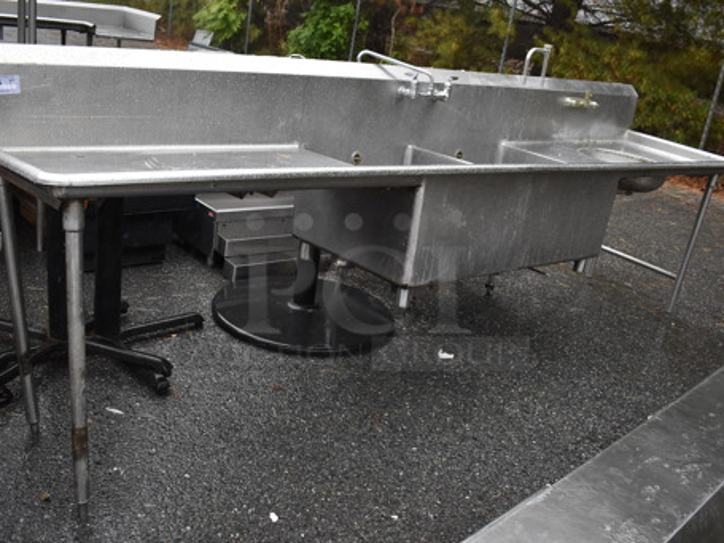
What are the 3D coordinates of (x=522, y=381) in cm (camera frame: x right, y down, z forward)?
(73, 50, 348)

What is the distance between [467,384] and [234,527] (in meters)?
1.44

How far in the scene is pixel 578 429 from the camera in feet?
10.2

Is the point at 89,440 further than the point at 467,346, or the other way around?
the point at 467,346

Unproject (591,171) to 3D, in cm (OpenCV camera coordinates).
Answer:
(98, -43, 331)

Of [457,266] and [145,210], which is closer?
[457,266]

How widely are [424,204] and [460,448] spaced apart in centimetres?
91

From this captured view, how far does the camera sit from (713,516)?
7.21 feet

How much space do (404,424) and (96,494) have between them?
118 centimetres

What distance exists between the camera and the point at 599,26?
9525 mm

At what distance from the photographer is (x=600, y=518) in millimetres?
2051

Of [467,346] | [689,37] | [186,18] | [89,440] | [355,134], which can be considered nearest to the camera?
[89,440]

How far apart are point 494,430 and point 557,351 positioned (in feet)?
3.31

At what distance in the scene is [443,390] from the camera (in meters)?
3.28

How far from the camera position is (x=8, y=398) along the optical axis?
272 cm

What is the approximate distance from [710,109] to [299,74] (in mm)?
7057

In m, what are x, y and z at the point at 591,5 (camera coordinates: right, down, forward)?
(2.83, -3.28, 9.58)

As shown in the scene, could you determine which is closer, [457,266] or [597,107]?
[457,266]

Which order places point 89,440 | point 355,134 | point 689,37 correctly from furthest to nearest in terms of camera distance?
1. point 689,37
2. point 355,134
3. point 89,440

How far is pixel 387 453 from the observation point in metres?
2.74

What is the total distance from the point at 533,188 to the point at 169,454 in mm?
1762

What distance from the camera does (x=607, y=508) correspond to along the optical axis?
6.91 ft

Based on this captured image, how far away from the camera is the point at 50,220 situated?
2.86 meters
